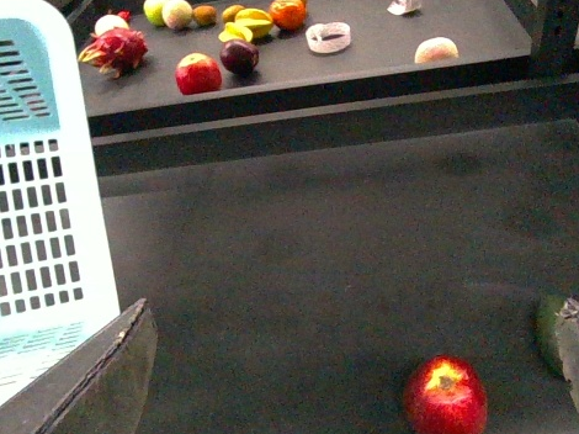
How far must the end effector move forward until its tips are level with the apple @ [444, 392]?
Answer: It's 21.4 cm.
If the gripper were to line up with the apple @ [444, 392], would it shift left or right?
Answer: Right, judging by the image.
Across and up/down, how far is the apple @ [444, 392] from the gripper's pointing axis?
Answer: Shift 11.3 cm right and 29.2 cm down.
